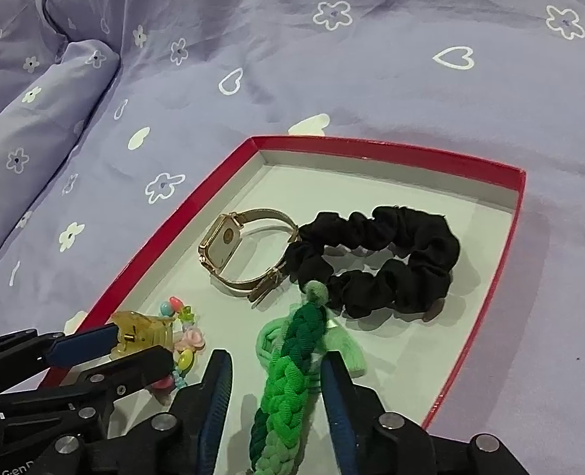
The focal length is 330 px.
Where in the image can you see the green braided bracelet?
(286, 394)

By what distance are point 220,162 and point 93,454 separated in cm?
25.6

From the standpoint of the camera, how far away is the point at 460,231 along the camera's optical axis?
159 mm

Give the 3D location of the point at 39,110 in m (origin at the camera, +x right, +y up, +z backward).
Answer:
(-0.445, 0.247, -0.436)

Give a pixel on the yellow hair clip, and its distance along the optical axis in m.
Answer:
(138, 329), 0.171 m

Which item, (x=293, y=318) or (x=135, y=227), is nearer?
(x=293, y=318)

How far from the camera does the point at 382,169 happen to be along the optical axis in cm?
20.3

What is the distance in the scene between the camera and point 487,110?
0.616ft

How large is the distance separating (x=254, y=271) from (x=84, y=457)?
6.00 inches

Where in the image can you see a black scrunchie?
(378, 259)

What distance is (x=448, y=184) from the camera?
17.5 cm

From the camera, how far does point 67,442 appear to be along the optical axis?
56mm

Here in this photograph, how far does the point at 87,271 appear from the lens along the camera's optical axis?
0.265 meters

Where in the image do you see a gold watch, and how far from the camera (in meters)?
[243,255], 0.214 meters

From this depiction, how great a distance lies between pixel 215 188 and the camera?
0.836 ft

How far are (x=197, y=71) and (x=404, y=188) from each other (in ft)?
1.094

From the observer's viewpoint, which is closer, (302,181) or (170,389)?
(170,389)

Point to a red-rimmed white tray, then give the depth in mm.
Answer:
(169,249), 235 mm

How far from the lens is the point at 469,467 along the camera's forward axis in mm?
59

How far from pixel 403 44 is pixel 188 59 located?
296 millimetres

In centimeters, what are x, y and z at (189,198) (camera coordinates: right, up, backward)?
(-7.7, 3.1, -24.2)

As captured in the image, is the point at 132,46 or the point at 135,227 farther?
the point at 132,46
